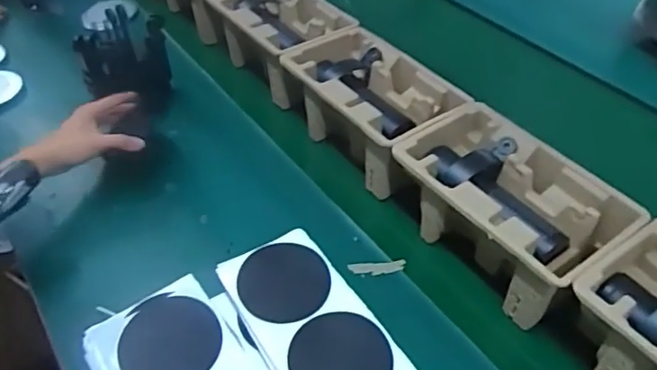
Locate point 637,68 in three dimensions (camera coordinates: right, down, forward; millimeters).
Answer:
(524, -197, 941)

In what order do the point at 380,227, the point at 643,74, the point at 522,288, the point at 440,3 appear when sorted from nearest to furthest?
the point at 522,288
the point at 380,227
the point at 643,74
the point at 440,3

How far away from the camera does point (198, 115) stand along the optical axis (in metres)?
0.790

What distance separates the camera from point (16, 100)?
831 millimetres

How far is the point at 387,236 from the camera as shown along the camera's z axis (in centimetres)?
65.8

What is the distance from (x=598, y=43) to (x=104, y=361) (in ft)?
3.088

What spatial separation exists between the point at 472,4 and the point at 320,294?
0.792m

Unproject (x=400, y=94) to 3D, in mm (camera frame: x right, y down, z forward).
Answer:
(95, -120, 723)

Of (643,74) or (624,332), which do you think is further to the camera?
(643,74)

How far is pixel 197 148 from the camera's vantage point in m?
0.748

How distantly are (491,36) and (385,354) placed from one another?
0.805 meters

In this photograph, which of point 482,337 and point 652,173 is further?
point 652,173

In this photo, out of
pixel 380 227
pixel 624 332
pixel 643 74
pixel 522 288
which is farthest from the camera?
pixel 643 74

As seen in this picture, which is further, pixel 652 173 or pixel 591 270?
pixel 652 173

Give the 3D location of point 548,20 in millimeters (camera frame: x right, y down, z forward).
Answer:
(419, -315, 1050)

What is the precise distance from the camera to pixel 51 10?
988 millimetres

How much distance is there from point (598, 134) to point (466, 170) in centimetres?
56.7

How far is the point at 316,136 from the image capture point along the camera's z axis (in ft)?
2.524

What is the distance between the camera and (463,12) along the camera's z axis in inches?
44.56

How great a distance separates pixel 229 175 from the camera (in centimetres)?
71.4

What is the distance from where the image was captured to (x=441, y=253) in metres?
0.630

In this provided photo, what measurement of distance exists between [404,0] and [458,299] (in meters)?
0.865

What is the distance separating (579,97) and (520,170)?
52.5 cm
